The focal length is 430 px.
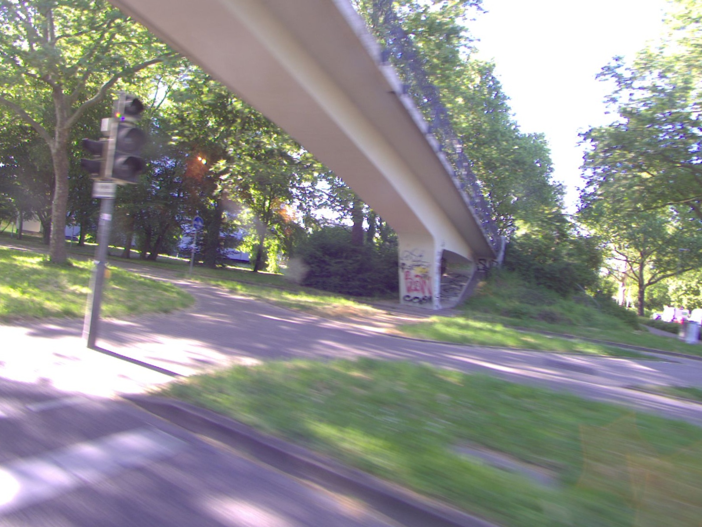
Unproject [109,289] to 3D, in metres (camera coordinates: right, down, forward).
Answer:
(-6.79, 0.71, 12.05)

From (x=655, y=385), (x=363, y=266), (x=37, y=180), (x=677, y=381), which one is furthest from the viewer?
(x=37, y=180)

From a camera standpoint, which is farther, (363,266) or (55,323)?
(363,266)

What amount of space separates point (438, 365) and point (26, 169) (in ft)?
140

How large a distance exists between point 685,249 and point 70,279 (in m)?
45.6

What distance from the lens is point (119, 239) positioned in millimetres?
28039

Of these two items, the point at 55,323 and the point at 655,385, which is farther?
the point at 655,385

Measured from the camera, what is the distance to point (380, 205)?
48.9 feet

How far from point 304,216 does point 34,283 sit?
957 inches

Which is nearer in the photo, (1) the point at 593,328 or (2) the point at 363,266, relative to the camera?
(1) the point at 593,328

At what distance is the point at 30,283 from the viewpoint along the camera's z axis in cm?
1094

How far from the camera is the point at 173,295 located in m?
12.7

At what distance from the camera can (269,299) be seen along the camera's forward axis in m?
14.8

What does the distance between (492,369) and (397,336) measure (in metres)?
2.76

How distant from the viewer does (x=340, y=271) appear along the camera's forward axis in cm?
2110

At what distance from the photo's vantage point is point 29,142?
30543 mm

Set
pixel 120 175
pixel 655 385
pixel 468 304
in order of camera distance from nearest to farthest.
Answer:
1. pixel 120 175
2. pixel 655 385
3. pixel 468 304

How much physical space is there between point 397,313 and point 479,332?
500 centimetres

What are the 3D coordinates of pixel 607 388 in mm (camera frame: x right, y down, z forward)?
(4650, 2169, 7853)

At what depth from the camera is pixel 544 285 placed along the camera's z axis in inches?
969

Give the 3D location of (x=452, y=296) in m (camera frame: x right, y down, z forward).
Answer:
(5.60, 1.73, 23.86)

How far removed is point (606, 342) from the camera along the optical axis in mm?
15343

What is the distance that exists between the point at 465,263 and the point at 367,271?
765 centimetres
